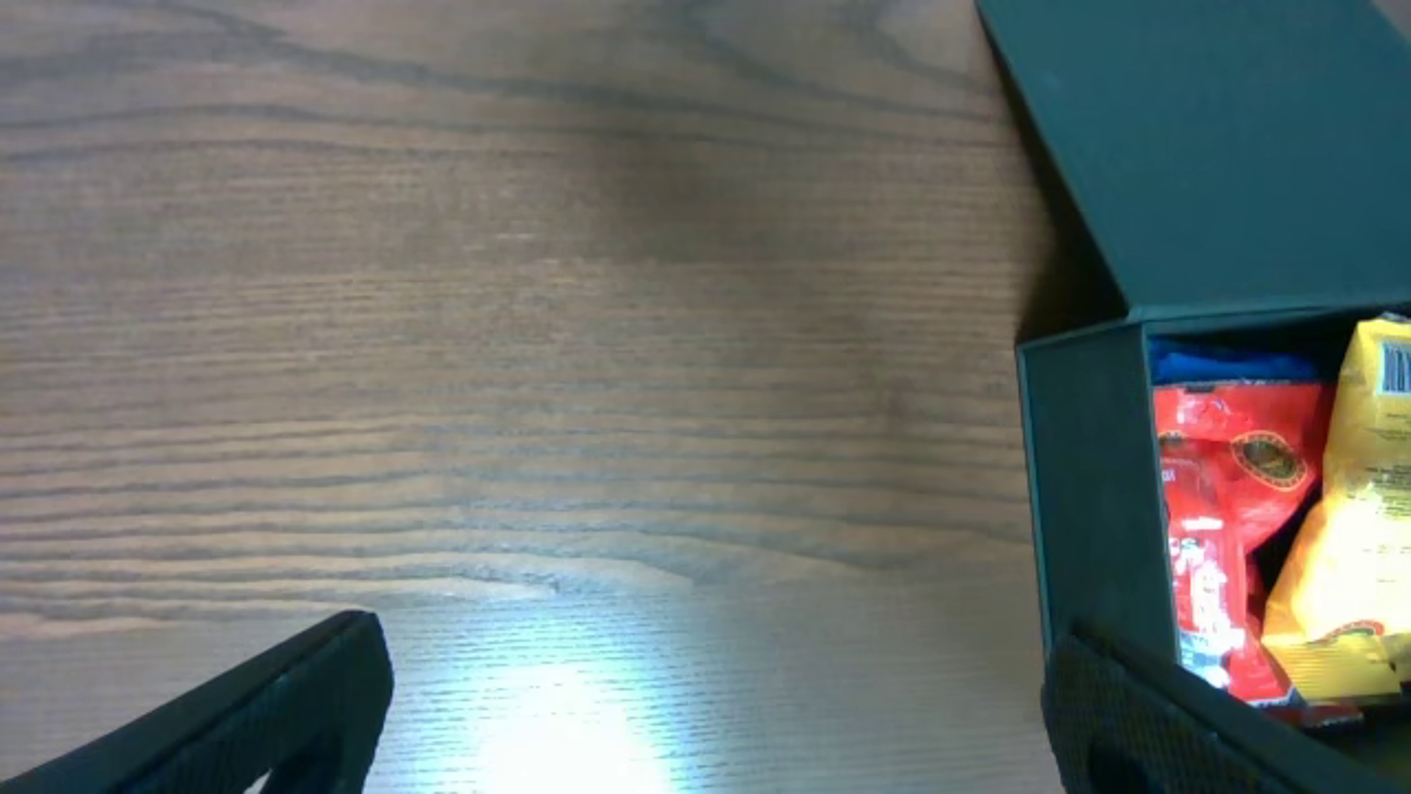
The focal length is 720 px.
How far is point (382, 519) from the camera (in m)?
0.301
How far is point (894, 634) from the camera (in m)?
0.321
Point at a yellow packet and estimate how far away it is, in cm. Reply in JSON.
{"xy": [1339, 598], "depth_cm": 28.6}
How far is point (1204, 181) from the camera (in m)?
0.284
